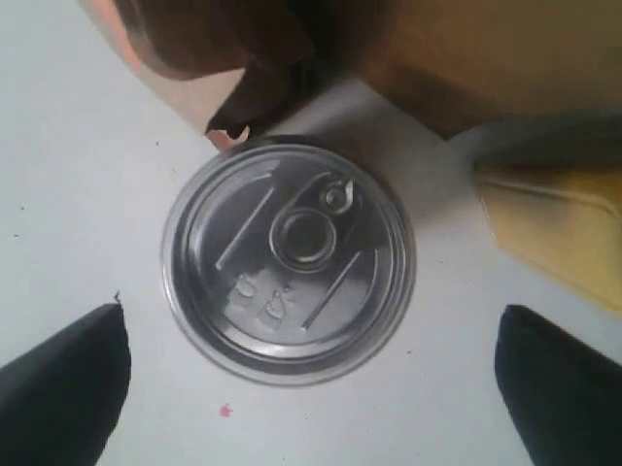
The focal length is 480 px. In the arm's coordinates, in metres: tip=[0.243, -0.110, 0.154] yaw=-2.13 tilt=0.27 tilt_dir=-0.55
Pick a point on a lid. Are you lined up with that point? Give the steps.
Lid: pixel (288, 258)
Spot straight below the gripper: (315, 303)
Gap right in the picture ≈ -0.008 m
Gap up in the picture ≈ 0.014 m
Picture right, in the arm's axes = (cos(yaw), sin(yaw)) = (cos(-2.13), sin(-2.13)) = (-0.531, -0.848)
Picture up, in the arm's axes = (-sin(yaw), cos(yaw)) = (0.848, -0.531)
Move = gap right × picture right + gap up × picture up = -0.008 × (-0.531, -0.848) + 0.014 × (0.848, -0.531) = (0.016, -0.001) m
New position = tip + move = (0.243, -0.110) + (0.016, -0.001) = (0.259, -0.111) m
Length of the move = √(0.016² + (-0.001)²) = 0.016 m
Lined up (within 0.02 m)? 0.016 < 0.02, so yes
